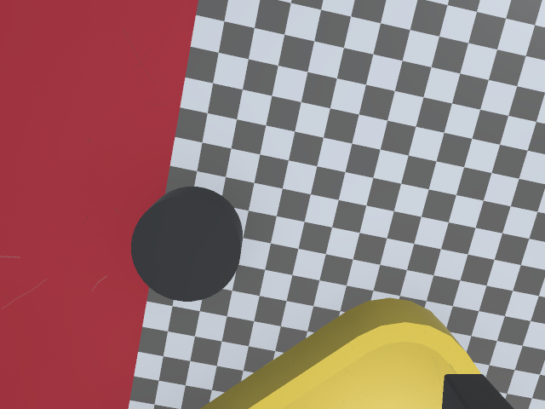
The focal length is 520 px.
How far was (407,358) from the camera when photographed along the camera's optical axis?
0.738 ft

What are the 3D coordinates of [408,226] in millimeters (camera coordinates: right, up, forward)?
(57, -9, 217)

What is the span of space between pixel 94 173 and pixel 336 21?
0.113 metres

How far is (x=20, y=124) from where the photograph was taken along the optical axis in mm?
205

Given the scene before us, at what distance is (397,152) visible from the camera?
0.210 m

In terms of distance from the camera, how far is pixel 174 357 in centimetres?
22.6

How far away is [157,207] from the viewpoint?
0.191 metres

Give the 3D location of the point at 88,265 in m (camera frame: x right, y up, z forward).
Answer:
(-0.077, -0.025, 0.217)

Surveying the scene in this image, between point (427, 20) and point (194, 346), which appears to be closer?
point (427, 20)

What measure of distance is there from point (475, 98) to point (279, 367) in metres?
0.135

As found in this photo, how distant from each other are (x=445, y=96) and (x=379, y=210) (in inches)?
2.06

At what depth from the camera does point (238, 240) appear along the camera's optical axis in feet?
0.636

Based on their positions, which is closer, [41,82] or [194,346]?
[41,82]

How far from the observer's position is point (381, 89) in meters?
0.205

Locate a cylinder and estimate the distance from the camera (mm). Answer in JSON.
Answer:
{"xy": [187, 244], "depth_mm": 194}

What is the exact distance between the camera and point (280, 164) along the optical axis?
210mm

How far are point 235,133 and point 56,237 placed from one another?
0.281 feet
